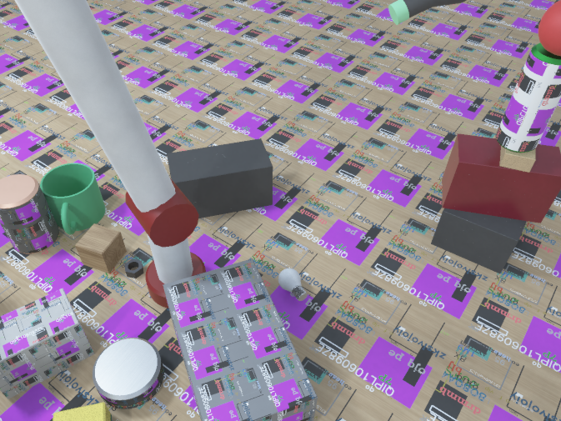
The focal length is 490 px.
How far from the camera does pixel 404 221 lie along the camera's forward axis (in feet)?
2.77

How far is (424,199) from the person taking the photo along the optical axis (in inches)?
34.78

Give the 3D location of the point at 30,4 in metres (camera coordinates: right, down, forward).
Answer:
(-0.195, -0.160, 0.382)

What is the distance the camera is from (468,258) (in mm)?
785

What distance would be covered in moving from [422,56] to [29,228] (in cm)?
98.3

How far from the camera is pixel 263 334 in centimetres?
58.1

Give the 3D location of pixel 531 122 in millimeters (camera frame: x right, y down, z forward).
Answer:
(315, -111, 636)

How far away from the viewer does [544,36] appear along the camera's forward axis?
568 mm

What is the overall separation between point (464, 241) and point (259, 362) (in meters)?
0.39

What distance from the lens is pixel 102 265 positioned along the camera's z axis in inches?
29.12

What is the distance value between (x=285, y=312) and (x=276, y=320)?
0.384 ft

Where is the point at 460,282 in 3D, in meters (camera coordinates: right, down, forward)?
(0.273, 0.109, 0.756)

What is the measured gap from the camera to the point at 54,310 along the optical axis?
611mm

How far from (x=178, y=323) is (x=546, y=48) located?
0.53m

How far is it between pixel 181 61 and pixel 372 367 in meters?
0.88

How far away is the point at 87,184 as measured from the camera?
84.7cm

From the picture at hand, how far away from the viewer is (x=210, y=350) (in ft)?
1.85
